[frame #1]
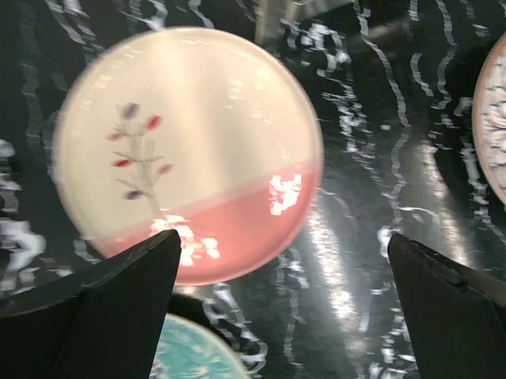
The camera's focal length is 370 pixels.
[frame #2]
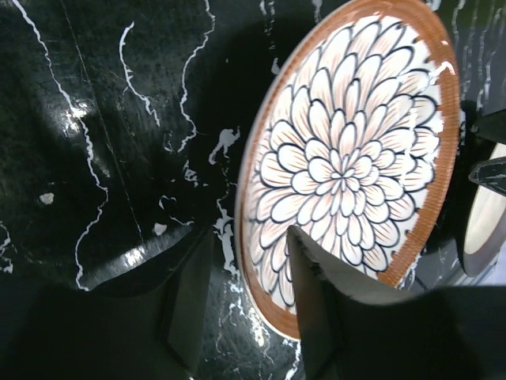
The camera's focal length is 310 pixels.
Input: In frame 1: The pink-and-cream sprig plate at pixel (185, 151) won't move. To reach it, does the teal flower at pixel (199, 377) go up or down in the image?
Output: up
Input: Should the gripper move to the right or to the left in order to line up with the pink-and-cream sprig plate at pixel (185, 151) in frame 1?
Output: left
